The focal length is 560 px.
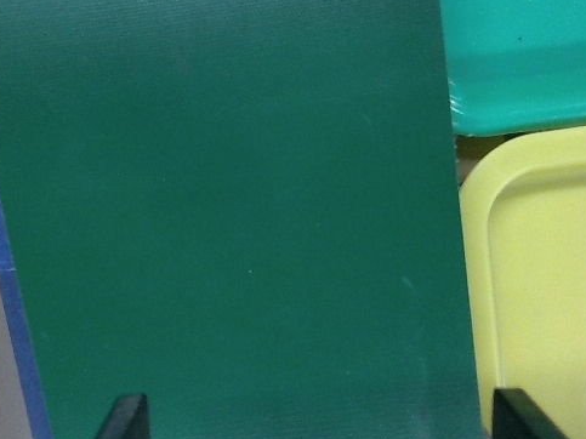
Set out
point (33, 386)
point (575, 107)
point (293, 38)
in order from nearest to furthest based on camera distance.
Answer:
point (293, 38) → point (575, 107) → point (33, 386)

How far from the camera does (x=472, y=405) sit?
19.9cm

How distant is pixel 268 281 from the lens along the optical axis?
0.622 feet

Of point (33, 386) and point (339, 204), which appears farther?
point (33, 386)

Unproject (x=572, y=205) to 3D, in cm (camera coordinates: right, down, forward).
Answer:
(12.5, -0.6, 25.7)

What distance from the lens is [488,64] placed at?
0.24 metres

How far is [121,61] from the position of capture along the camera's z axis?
0.18 m

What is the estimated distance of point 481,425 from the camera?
200mm

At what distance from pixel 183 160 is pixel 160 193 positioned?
13 mm

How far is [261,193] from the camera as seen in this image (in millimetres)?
184

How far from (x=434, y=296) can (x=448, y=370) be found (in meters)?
0.03

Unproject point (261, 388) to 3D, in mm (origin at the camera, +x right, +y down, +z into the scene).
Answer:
(-11, 58, 196)

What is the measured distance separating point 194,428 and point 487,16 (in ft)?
0.67

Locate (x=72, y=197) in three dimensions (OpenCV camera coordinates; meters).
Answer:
(-0.072, -0.007, 0.183)

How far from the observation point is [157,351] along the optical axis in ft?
0.63

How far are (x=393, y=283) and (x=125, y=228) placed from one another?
0.09 m

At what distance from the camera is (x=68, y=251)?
0.19m

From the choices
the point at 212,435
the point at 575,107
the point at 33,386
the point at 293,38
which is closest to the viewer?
the point at 293,38

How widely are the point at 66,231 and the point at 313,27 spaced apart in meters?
0.10

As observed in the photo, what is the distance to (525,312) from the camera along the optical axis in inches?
10.46

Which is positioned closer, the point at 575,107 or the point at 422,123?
the point at 422,123

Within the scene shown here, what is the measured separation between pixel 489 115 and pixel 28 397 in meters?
0.25

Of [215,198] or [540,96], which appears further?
[540,96]
